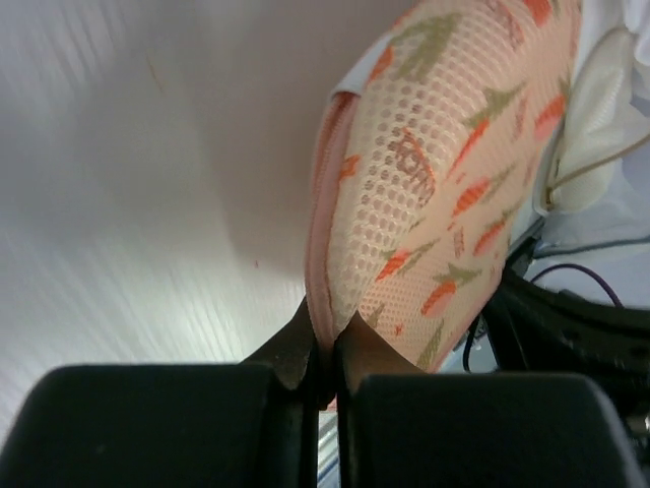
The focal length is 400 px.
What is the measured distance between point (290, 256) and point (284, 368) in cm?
13.8

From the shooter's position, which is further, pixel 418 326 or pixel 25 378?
pixel 418 326

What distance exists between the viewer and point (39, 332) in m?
0.136

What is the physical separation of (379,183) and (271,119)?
0.272ft

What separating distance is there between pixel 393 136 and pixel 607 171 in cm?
46.0

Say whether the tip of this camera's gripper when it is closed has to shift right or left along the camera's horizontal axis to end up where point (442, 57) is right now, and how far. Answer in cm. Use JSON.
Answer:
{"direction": "right", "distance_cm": 3.2}

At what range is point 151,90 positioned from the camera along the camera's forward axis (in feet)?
0.421

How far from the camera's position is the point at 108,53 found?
0.378ft

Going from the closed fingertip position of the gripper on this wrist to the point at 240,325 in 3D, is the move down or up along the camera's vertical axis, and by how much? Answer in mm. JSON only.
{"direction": "down", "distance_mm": 23}

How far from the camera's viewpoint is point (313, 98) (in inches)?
6.94

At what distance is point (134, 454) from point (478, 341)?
57.5 centimetres

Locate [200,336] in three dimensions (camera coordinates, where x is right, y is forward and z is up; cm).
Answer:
(-6.2, 19.1, -4.3)

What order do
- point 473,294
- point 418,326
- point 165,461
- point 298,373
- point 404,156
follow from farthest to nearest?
point 473,294
point 418,326
point 404,156
point 298,373
point 165,461

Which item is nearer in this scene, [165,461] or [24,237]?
[165,461]

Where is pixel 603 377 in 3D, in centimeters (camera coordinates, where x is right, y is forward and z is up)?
(14.9, 21.5, -7.2)

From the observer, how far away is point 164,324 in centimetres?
17.3

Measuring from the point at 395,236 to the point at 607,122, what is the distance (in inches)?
17.12

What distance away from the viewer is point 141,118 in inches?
5.10

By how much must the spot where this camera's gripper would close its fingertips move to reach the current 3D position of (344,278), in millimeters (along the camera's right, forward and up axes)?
(5, -49, 11)

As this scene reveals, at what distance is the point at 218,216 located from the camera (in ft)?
0.552

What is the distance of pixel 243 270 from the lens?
0.193 meters

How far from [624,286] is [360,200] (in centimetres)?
62.7

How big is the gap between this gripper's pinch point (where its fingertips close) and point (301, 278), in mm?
80

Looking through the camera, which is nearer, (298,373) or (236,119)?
(298,373)

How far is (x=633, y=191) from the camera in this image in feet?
1.889

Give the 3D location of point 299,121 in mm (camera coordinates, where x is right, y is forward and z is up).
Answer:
(-14, 177, 55)

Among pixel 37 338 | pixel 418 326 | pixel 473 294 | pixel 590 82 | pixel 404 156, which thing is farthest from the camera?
pixel 590 82
